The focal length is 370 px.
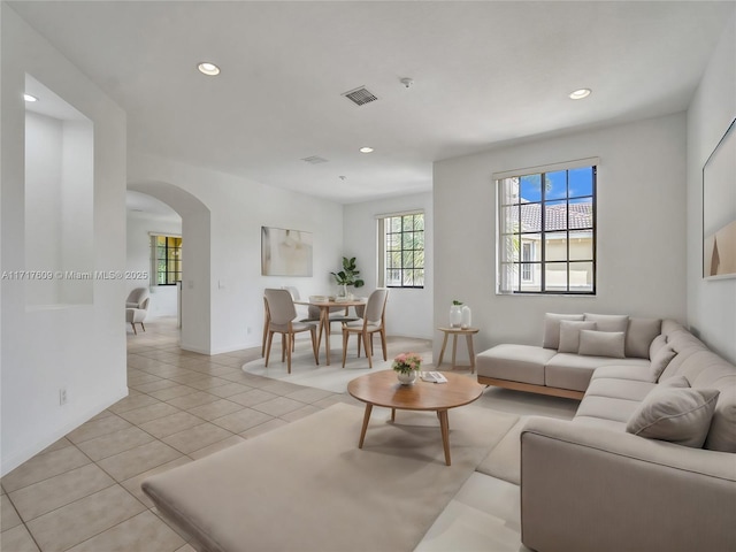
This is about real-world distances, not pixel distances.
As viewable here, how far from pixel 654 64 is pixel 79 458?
4.84 metres

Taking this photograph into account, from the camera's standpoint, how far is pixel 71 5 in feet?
7.10

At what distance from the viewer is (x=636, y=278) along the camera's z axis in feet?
12.2

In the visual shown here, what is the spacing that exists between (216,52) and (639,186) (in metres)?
4.00

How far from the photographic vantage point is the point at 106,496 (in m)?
1.96

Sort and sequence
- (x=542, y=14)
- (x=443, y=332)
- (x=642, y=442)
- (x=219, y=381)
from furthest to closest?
(x=443, y=332) > (x=219, y=381) > (x=542, y=14) > (x=642, y=442)

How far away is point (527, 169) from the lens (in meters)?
4.31

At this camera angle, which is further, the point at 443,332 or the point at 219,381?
the point at 443,332

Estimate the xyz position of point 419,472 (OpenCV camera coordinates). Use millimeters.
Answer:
(297, 1139, 2143)

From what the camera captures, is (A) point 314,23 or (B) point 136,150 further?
(B) point 136,150

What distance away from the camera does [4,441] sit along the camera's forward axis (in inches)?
85.6

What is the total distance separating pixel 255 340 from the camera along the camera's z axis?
20.5 feet

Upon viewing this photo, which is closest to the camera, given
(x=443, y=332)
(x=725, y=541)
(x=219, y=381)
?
(x=725, y=541)

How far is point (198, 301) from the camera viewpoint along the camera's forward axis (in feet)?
18.6

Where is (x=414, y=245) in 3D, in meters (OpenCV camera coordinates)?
(0.91, -0.59, 7.20)

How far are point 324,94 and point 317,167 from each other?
2.22 meters

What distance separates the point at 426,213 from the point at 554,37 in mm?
4492

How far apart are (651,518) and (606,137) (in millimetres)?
3791

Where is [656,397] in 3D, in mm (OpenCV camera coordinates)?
(1158, 488, 1483)

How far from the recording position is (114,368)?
3416mm

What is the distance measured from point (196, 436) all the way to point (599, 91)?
423cm

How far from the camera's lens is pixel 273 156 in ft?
16.1
